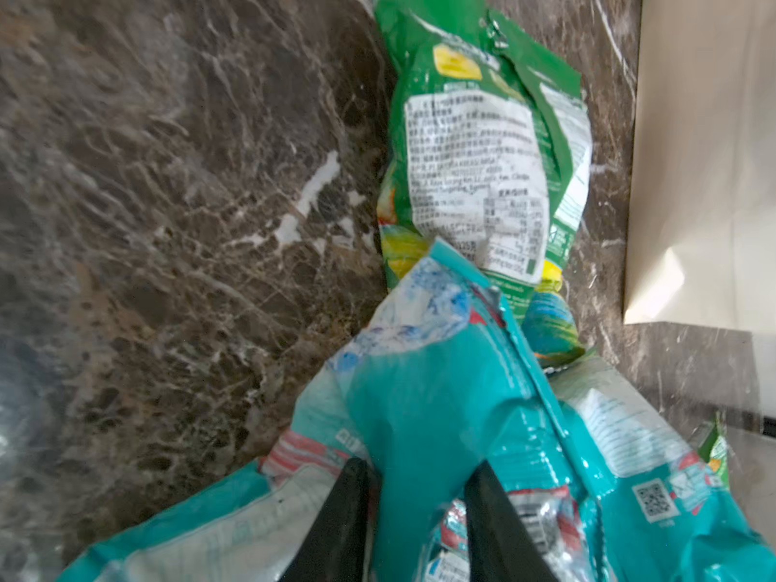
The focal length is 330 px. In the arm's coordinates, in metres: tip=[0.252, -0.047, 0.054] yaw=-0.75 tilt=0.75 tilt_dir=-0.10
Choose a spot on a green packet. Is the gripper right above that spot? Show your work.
Green packet: at (491, 138)
Spot straight below the gripper: (348, 420)
Gap right in the image ≈ 0.032 m
Gap up in the image ≈ 0.097 m
Image right, in the arm's axes = (cos(yaw), sin(yaw)) = (cos(-0.75), sin(-0.75)) = (0.732, -0.682)
Image up, in the arm's axes = (-sin(yaw), cos(yaw)) = (0.682, 0.732)
Move = gap right × image right + gap up × image up = 0.032 × (0.732, -0.682) + 0.097 × (0.682, 0.732) = (0.090, 0.049) m
Goal = tip + move = (0.252, -0.047) + (0.090, 0.049) = (0.342, 0.002) m
Distance to move = √(0.090² + 0.049²) = 0.102 m
Lined up (within 0.02 m)? 0.102 ≥ 0.02, so no
